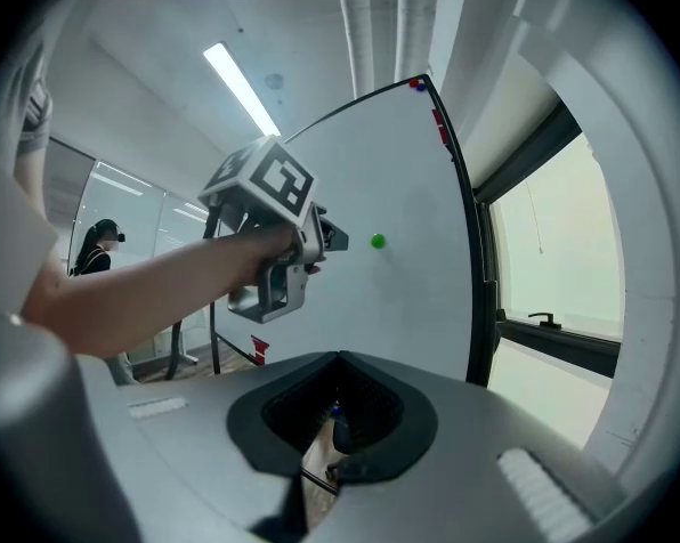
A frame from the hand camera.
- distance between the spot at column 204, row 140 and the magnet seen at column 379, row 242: 367.9 centimetres.
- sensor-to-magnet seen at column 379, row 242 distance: 35.4 centimetres.
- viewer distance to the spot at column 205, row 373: 167.5 centimetres.
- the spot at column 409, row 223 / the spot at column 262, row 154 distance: 28.8 centimetres.
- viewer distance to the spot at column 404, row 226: 32.7 centimetres.
